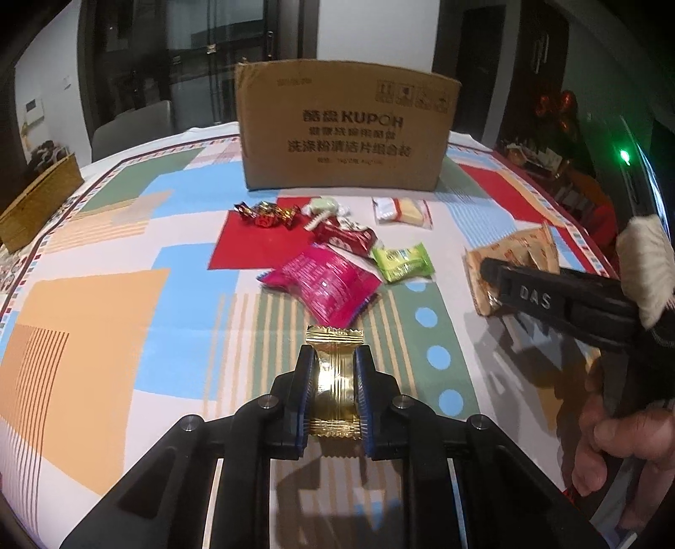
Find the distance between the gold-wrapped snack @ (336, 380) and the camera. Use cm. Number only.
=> 10.9
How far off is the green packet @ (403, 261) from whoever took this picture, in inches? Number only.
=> 7.4
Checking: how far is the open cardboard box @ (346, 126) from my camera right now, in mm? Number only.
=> 225
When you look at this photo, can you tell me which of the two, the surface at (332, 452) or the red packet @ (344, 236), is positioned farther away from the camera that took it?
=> red packet @ (344, 236)
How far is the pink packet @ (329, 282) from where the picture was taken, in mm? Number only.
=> 151
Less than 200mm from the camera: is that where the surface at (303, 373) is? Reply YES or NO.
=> YES
